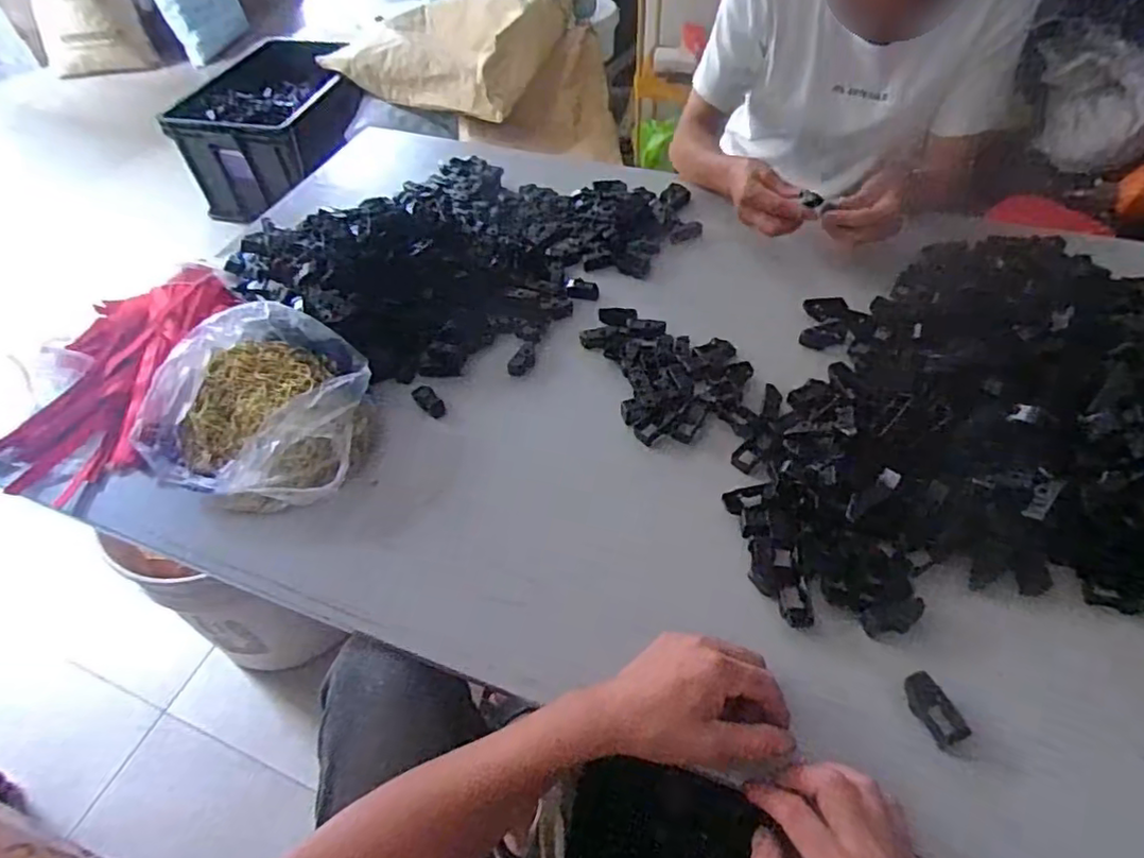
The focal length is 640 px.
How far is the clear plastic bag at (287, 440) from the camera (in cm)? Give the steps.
Edge pixels: (135, 425), (369, 425)
Physical size ≈ 23.4 cm
Size in pixels = 369 - 135 = 234 px
Depth = focal length * physical size / size in pixels = 640 * 23.4 / 234 = 64.0 cm
